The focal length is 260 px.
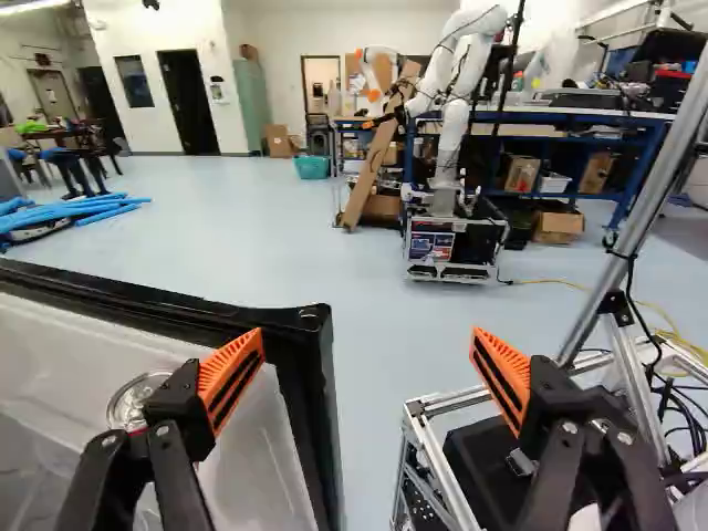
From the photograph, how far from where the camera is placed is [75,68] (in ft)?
19.344

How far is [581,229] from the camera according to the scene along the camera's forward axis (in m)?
2.120

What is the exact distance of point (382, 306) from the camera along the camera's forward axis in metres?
1.515

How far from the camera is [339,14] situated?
5.623m

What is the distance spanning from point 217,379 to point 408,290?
1.571 m

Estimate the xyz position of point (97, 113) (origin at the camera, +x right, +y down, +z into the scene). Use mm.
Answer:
(-6633, -4030, 6295)

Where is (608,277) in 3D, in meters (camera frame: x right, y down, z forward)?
(0.327, 0.002, 0.350)

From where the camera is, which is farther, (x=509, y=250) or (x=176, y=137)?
(x=176, y=137)

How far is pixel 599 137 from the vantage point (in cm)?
187.6

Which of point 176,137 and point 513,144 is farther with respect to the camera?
point 176,137

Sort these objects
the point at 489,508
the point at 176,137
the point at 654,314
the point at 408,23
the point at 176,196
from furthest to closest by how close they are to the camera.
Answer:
the point at 176,137
the point at 408,23
the point at 176,196
the point at 654,314
the point at 489,508

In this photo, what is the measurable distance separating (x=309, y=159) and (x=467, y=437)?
4.457 meters

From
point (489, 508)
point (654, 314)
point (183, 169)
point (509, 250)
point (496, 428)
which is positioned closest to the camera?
point (489, 508)

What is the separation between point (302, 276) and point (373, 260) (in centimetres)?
53.6

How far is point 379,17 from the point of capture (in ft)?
18.324

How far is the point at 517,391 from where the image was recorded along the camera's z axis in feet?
0.410

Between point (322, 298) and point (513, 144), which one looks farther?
point (513, 144)

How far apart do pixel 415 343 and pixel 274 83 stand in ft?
24.671

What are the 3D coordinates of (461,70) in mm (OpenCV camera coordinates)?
(509, -1088, 1381)

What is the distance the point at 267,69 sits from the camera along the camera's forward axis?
6187mm

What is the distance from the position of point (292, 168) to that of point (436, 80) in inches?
170.01

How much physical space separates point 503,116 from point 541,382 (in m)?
2.402

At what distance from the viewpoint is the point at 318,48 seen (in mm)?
5950
